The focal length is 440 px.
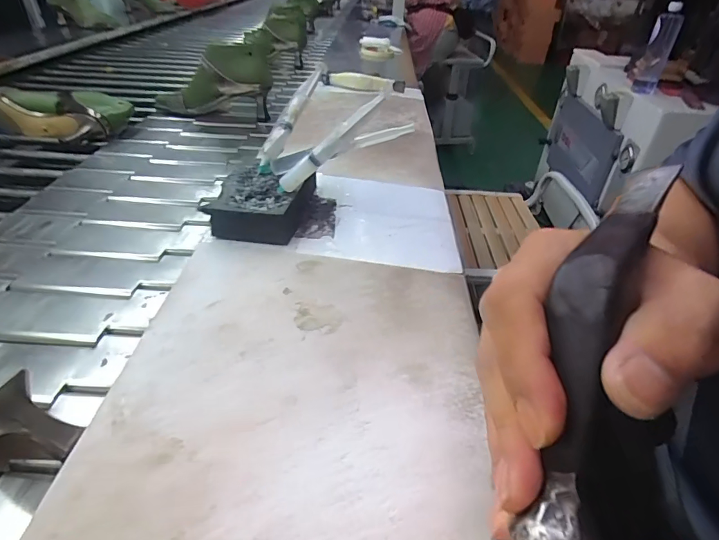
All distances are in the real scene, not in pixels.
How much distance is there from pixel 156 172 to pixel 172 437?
0.524 metres

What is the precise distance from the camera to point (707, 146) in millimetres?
310

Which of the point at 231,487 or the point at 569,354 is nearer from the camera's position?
the point at 569,354

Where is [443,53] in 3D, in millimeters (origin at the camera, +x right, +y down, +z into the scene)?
(441, -1141, 2293)

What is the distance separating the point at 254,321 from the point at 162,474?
123 millimetres

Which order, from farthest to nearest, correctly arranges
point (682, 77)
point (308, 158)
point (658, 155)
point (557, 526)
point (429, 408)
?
point (682, 77) → point (658, 155) → point (308, 158) → point (429, 408) → point (557, 526)

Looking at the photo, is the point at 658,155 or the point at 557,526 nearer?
the point at 557,526

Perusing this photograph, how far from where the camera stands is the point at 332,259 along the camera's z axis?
40.3cm

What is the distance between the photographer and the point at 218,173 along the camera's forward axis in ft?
2.193

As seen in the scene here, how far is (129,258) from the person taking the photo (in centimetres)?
48.6

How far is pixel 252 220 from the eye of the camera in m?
0.405

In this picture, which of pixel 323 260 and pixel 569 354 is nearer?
pixel 569 354

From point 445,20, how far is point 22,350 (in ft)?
7.729

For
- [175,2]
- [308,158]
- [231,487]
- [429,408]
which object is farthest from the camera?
[175,2]

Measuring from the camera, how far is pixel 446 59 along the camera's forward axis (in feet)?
7.659

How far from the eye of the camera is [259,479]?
238 millimetres

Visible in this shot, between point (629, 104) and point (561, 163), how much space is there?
41.9 centimetres

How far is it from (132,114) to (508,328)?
93.8 cm

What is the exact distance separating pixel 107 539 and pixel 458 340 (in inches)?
9.54

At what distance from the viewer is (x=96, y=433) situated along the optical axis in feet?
0.834

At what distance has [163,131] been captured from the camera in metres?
0.823

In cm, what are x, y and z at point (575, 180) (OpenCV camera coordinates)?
(79.4, -33.0, 159.8)

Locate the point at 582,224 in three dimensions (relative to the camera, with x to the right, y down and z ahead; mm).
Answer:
(836, -171, 1635)
